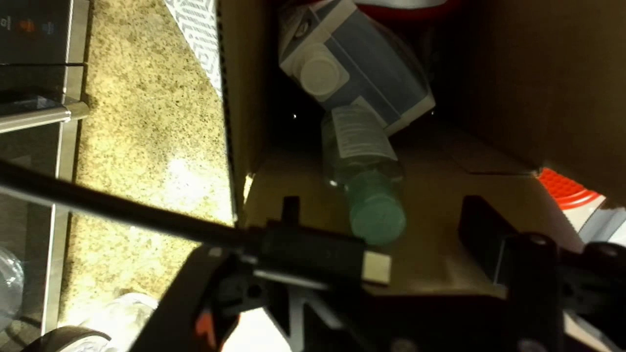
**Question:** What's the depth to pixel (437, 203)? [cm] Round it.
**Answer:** 18 centimetres.

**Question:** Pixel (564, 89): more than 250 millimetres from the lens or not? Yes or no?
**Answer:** No.

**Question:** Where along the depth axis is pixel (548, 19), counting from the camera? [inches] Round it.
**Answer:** 8 inches.

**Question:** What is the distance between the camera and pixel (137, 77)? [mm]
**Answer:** 451 millimetres.

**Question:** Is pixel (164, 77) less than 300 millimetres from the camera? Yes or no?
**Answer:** No.

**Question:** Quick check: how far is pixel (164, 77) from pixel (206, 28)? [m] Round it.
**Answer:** 0.08 metres.

